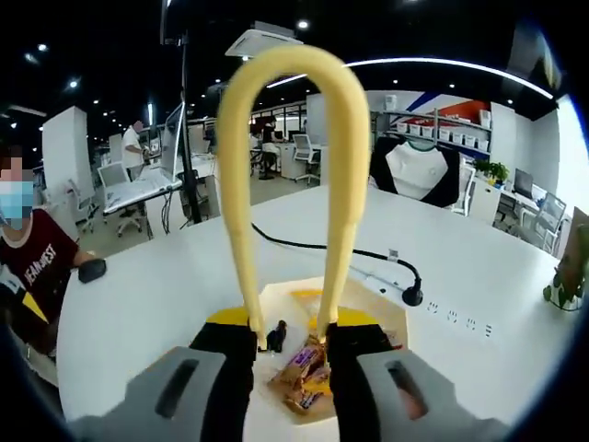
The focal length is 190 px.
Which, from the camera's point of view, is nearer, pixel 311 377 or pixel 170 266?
pixel 311 377

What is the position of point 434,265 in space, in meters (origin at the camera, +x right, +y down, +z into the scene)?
(0.298, 0.096, 0.317)

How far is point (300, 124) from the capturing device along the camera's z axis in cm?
533.5

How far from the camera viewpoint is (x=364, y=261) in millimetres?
352

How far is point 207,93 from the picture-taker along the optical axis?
1466mm

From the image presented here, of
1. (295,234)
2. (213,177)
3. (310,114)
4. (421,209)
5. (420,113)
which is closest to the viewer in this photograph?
(295,234)

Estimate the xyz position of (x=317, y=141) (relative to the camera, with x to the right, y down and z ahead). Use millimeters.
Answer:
(721, -2280, 5295)

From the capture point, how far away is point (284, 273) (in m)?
0.332

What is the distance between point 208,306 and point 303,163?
3.845 meters

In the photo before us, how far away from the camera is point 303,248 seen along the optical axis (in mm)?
406

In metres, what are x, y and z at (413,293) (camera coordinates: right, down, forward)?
(0.185, 0.112, 0.238)

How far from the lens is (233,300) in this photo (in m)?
0.268

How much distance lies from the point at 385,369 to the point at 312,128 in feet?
19.592

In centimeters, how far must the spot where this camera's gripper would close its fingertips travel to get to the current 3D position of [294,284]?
13.8

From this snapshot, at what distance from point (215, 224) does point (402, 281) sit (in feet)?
1.569

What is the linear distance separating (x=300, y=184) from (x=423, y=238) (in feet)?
11.238

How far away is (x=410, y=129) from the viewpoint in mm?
3509

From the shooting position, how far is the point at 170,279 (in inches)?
11.73

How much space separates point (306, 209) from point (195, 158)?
220.8cm

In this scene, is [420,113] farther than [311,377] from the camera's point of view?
Yes

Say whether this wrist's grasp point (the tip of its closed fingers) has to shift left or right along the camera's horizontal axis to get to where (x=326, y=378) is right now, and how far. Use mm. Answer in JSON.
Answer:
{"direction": "right", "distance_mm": 21}

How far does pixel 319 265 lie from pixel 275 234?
15.3 cm

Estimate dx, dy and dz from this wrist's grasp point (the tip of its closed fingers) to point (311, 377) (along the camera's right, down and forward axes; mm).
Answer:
(7, 97, 13)

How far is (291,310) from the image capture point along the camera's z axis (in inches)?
9.66

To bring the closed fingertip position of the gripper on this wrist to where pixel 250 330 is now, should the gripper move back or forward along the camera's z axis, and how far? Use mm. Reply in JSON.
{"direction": "back", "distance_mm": 50}

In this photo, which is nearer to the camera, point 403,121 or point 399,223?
point 399,223

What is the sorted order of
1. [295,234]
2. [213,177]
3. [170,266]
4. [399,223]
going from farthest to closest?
[213,177]
[399,223]
[295,234]
[170,266]
